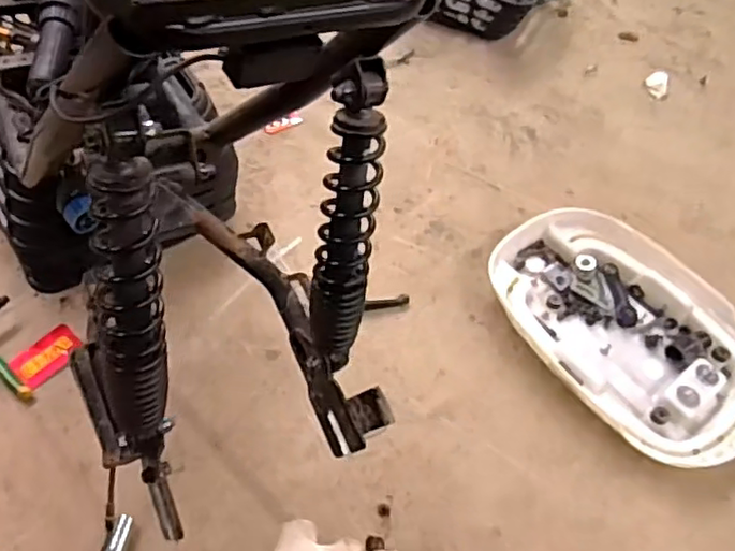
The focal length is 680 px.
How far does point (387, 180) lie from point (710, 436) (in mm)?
563

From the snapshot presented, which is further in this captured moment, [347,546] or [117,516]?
[117,516]

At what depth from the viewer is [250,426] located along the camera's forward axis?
2.763ft

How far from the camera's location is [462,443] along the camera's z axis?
0.89 meters

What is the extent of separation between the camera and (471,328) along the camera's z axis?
997 millimetres

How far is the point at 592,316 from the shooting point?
1.04 metres

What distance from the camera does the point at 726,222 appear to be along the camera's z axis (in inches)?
48.89

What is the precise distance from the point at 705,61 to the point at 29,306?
4.692 feet

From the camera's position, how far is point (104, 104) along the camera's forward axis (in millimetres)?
382

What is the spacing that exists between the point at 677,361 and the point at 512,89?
58.9 cm

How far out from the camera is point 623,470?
93.1 centimetres

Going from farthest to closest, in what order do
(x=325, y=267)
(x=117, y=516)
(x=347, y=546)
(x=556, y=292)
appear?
(x=556, y=292) > (x=117, y=516) > (x=325, y=267) > (x=347, y=546)

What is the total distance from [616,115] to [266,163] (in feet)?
2.24

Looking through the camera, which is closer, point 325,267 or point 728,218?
point 325,267

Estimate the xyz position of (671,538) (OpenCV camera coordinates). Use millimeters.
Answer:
(345, 301, 885)

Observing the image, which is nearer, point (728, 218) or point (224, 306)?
point (224, 306)

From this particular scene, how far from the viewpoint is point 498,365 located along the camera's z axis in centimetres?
97.5

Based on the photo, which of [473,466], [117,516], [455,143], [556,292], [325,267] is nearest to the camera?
[325,267]

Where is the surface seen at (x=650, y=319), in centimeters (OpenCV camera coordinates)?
(39.8, 5.8, 105.7)

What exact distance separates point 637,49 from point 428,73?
19.56 inches

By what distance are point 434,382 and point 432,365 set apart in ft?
0.08

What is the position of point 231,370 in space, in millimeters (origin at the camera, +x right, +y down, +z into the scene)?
(-179, 121, 880)

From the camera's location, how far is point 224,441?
82.4 cm
